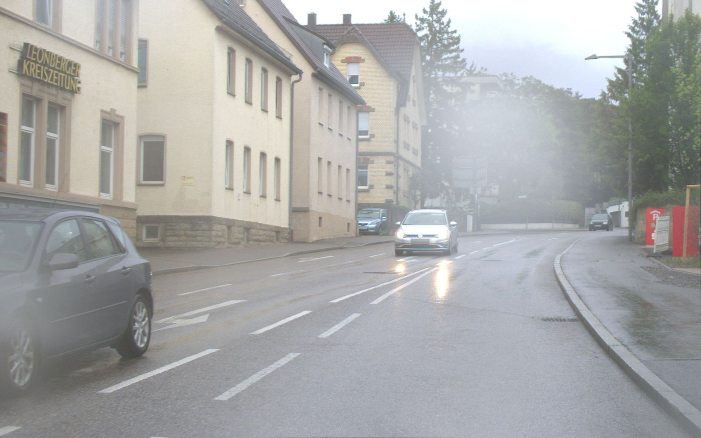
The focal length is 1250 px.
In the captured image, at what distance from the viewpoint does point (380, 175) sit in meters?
74.5

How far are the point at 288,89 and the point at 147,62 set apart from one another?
15.4 m

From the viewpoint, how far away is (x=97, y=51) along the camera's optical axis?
2932 centimetres

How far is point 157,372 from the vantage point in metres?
11.2

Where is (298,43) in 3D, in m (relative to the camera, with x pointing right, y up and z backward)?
(-2.10, 7.18, -52.83)

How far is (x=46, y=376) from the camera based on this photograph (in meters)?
9.92

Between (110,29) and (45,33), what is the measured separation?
368cm

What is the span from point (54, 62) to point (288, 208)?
2093 cm

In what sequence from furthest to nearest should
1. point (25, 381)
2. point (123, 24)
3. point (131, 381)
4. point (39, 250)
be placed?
1. point (123, 24)
2. point (39, 250)
3. point (131, 381)
4. point (25, 381)

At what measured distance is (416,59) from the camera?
78.7 m

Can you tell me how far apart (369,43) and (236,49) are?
115ft

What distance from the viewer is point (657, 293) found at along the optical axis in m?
20.2

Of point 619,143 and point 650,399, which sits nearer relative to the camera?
point 650,399

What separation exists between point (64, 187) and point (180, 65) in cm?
1211

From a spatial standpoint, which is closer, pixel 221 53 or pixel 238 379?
pixel 238 379

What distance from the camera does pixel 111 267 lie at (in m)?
11.4

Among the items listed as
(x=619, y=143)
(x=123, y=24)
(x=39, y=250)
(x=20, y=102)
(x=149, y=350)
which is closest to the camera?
(x=39, y=250)

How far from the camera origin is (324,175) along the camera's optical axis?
5298 cm

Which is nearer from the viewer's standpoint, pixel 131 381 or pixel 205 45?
pixel 131 381

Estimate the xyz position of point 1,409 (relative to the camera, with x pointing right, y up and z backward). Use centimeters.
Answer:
(-250, -140, -903)

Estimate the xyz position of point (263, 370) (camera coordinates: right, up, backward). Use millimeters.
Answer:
(-759, -1387, -11209)

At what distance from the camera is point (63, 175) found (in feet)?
93.4

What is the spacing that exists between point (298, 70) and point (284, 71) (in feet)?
5.66
